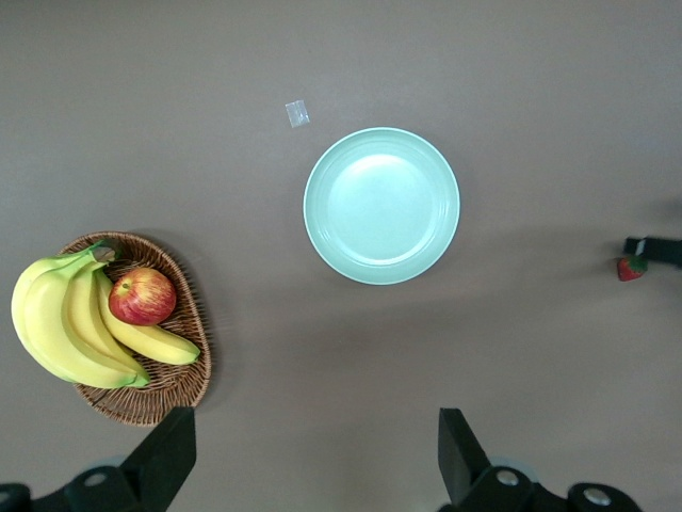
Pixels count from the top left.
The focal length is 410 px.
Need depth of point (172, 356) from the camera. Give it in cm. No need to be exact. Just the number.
53

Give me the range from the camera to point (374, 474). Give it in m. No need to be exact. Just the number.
0.61

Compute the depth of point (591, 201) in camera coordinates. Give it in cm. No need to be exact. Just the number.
54

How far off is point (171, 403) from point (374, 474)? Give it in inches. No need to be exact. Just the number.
12

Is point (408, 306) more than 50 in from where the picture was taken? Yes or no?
No

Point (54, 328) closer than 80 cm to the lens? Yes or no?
Yes

